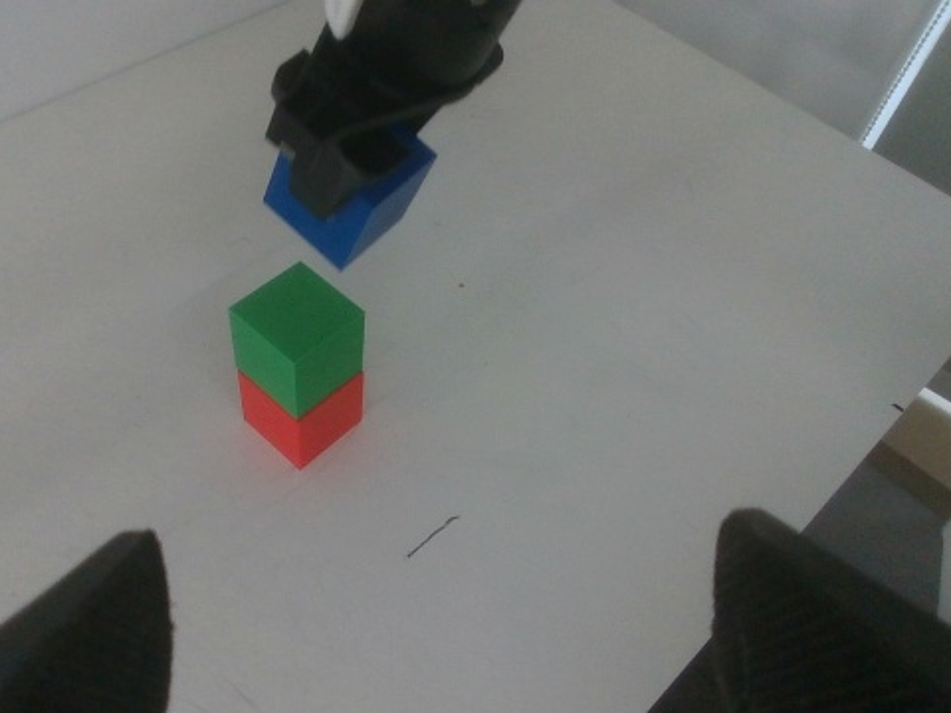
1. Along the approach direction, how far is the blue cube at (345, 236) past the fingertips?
About 27.4 cm.
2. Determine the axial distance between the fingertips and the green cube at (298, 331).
About 32.7 cm.
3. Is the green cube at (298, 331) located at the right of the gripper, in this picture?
No.
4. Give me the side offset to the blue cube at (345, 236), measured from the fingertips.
Left by 3.5 cm.
